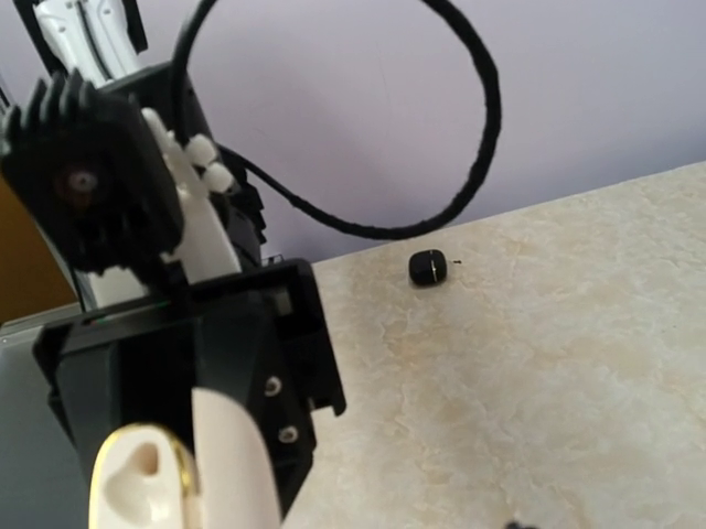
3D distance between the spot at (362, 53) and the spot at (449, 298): 0.32 m.
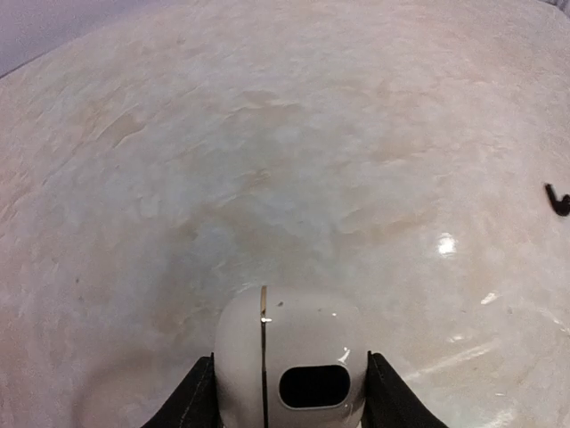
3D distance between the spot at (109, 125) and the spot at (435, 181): 0.25 m.
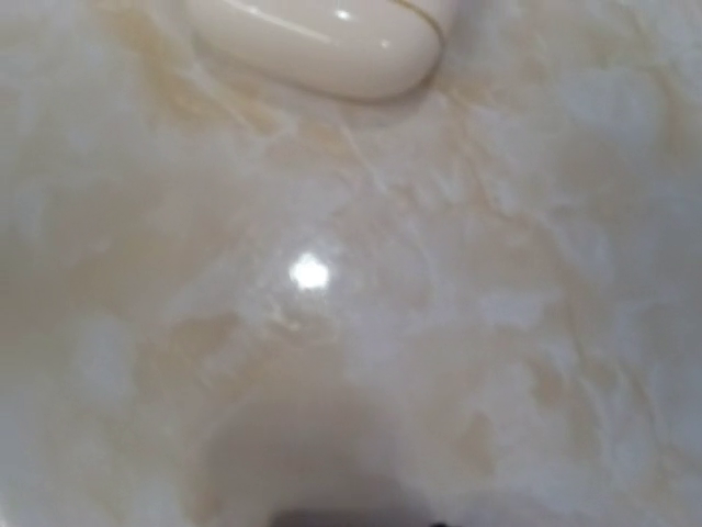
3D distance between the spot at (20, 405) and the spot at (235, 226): 0.06 m.
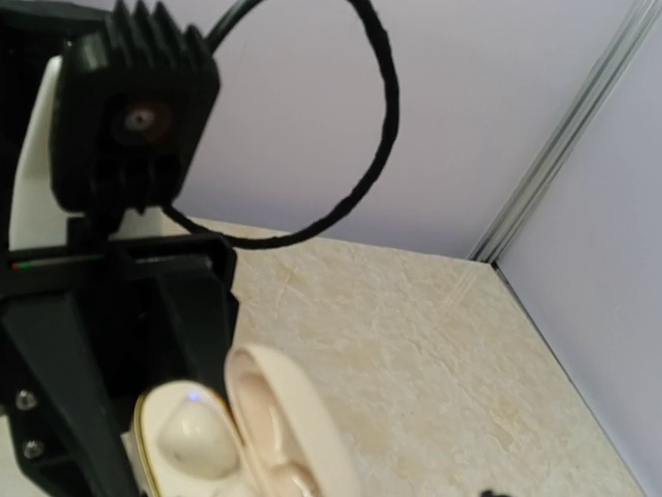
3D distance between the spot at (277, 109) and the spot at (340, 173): 0.14 m.
